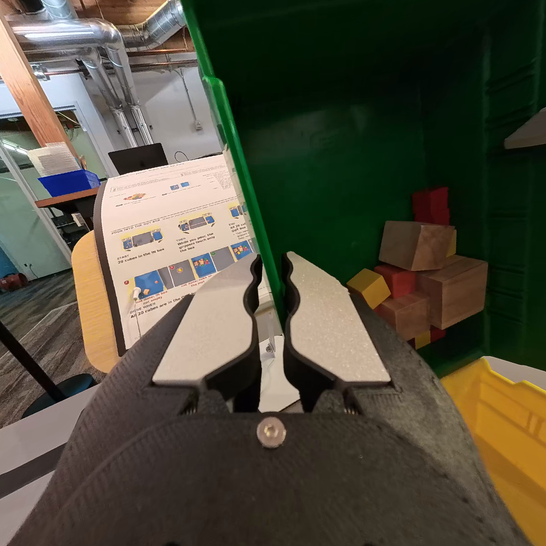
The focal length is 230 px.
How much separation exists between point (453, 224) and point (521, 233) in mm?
46

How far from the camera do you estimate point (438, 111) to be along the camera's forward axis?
189mm

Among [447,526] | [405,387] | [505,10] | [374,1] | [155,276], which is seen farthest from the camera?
[155,276]

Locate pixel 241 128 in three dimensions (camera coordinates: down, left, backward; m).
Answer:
(-0.107, 0.023, -0.169)

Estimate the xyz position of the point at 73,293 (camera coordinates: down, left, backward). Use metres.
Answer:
(0.356, 3.437, -3.952)

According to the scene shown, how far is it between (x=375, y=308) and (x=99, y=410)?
211 millimetres

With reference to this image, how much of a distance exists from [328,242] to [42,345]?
11.101 ft

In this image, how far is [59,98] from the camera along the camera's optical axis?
2.795m

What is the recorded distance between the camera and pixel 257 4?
10.4cm

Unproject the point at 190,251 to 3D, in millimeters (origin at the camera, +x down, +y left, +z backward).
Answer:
(-34, 130, -362)

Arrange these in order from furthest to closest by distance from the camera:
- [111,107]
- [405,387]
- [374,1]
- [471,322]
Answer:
[111,107] > [471,322] > [374,1] > [405,387]

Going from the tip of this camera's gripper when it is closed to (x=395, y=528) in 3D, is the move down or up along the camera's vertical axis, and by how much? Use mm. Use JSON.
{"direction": "down", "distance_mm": 52}

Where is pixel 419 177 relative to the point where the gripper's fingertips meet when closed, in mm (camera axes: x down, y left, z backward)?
(-79, -136, -70)

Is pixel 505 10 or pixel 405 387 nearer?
pixel 405 387

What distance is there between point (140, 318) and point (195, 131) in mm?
4604

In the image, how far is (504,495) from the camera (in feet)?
0.733

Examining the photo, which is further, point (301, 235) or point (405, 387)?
point (301, 235)

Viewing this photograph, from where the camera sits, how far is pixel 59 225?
4816 mm

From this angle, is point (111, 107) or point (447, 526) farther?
point (111, 107)

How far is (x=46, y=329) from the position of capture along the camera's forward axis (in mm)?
2789

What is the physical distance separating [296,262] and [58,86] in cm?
432.8

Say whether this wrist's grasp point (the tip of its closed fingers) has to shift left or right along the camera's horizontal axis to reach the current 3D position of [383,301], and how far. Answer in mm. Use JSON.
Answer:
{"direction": "right", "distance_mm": 101}

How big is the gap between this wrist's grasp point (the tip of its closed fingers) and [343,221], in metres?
0.095

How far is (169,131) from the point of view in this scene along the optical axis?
3830 millimetres

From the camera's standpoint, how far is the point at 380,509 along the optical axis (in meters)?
0.039

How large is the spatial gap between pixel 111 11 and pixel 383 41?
444.8 cm

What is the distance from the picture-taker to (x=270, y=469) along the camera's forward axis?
0.144ft
